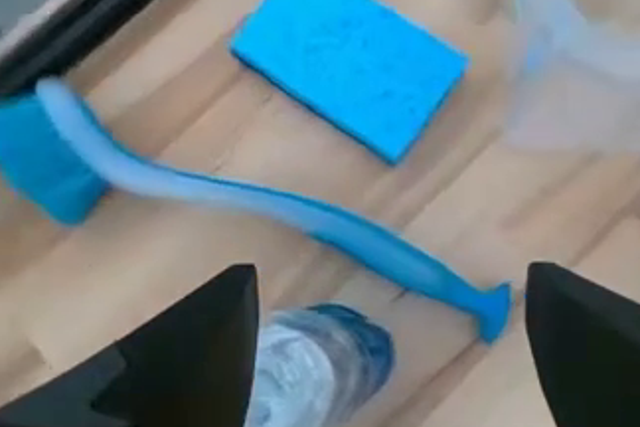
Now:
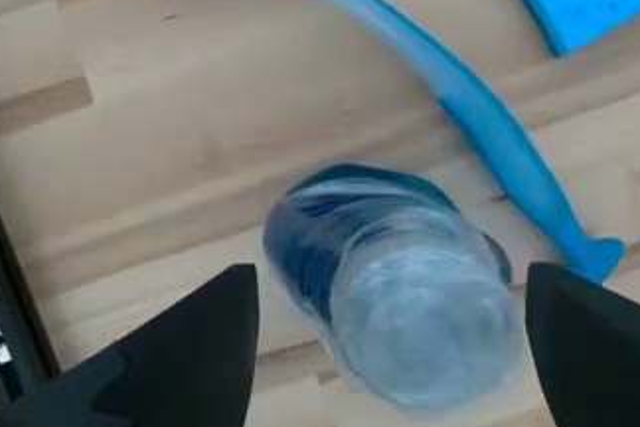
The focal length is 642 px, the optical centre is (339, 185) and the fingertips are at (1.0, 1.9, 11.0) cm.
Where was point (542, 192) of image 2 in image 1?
[429, 274]
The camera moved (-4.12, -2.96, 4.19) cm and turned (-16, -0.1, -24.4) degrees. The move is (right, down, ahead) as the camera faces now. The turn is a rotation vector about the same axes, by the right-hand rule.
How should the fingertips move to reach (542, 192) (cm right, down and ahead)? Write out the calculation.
Same point in image 1: (429, 274)
Lens distortion: small
With the camera's turn undone = (429, 274) rotated by (16, 0.1, 24.4) degrees = (423, 128)
Shift in x = 423 − 542 = -119 px
Pixels from centre = 423 − 339 = 84 px
Depth = (focal length × move right − pixels from centre × move ahead) ÷ shift = (642 × (-4.12) − 84 × 4.19) ÷ (-119) = (-2645.04 − 351.96) ÷ (-119) = -2997 ÷ (-119) = 25.2 cm
Right of the camera = (x − centre x) × depth ÷ focal length = (542 − 339) × 25.2 ÷ 642 = 8.0 cm
Down from the camera = (y − centre y) × depth ÷ focal length = (192 − 185) × 25.2 ÷ 642 = 0.3 cm
Offset = (right, down, depth) − fingertips = (8.0, 0.3, 25.2) − (1.0, 1.9, 11.0) = (7.0, -1.6, 14.2) cm
Would the fingertips close on that exact spot? no
